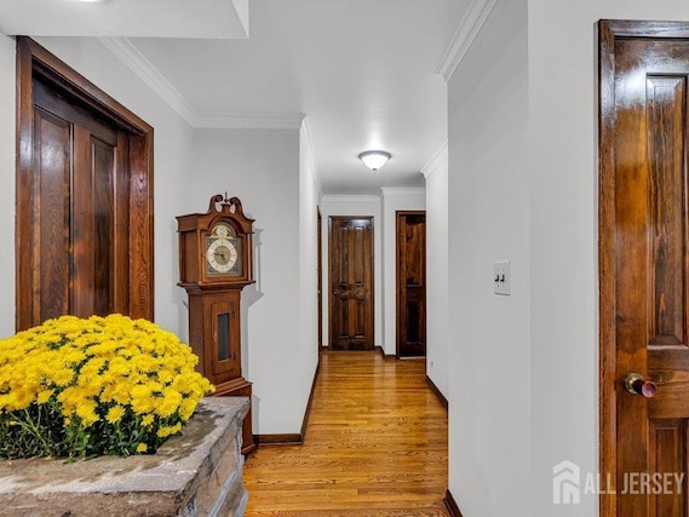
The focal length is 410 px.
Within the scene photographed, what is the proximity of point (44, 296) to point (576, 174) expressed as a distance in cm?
200

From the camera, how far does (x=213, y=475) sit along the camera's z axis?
1037mm

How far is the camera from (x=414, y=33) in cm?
186

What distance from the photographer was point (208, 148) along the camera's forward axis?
9.72 ft

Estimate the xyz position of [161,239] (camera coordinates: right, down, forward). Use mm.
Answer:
(-1086, -115, 2495)

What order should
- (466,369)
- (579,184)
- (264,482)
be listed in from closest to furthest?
(579,184), (466,369), (264,482)

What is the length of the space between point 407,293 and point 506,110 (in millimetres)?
4341

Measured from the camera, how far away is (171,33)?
4.54ft

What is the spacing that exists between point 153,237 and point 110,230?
24 cm

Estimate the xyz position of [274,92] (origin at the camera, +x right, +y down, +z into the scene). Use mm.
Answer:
(-426, -1012, 2535)

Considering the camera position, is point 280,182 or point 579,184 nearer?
point 579,184

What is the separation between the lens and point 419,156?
13.0ft

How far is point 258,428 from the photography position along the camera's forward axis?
9.67ft

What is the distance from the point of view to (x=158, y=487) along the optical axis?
0.80 meters

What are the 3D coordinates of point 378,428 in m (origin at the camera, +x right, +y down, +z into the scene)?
(0.27, 1.32, 3.21)

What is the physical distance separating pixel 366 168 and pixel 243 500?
3690 millimetres

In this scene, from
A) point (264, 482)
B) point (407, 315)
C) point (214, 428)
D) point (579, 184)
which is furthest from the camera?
point (407, 315)

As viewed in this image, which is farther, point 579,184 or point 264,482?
point 264,482

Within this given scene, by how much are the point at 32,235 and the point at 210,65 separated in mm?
1219

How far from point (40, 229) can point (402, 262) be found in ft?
14.6

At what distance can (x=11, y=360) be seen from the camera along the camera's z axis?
938mm

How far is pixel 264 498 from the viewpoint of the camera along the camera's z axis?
228cm

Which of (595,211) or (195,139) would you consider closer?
(595,211)
